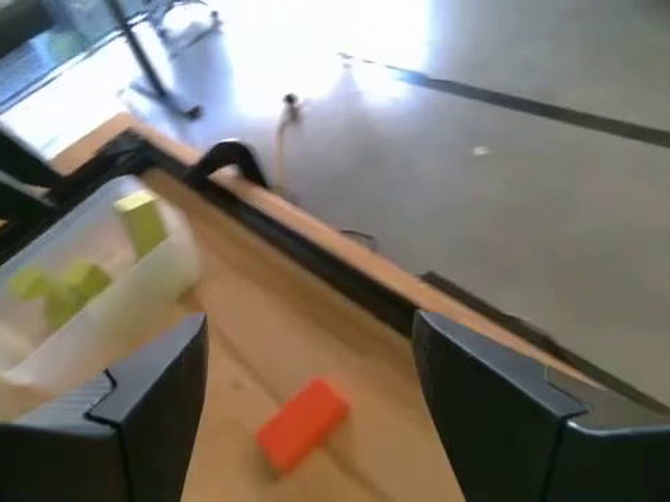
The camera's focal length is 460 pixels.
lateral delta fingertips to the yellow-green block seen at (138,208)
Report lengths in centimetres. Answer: 12.8 to the left
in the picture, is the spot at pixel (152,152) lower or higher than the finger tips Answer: higher
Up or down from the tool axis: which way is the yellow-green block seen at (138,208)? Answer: down
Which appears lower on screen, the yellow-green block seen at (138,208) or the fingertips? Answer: the fingertips
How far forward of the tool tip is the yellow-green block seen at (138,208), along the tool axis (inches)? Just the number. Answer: 11.5
